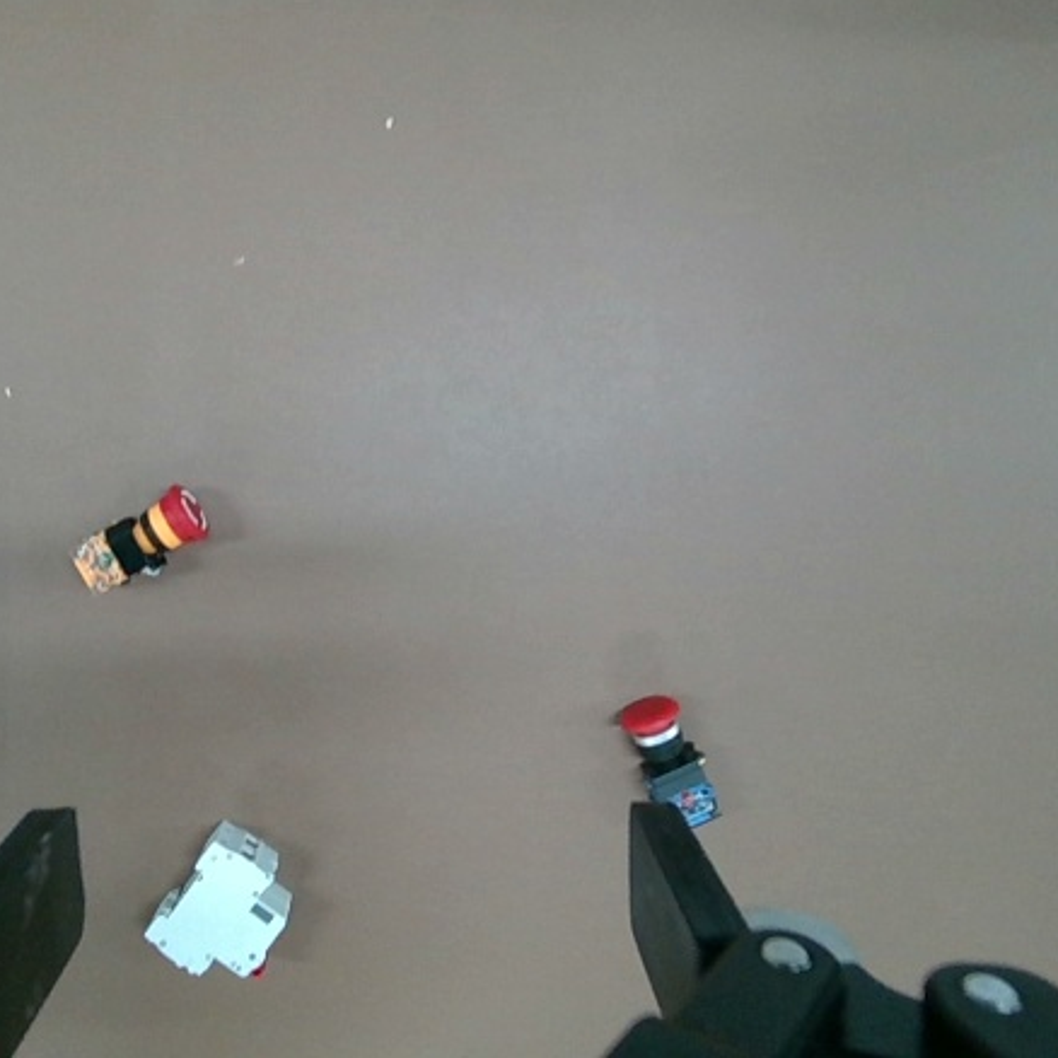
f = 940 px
Can I get the width of the white breaker @ x=225, y=914 in inches? Digits only. -> 2.5
please estimate depth for the white breaker @ x=225, y=914
[inches] Digits only. -> 22.2
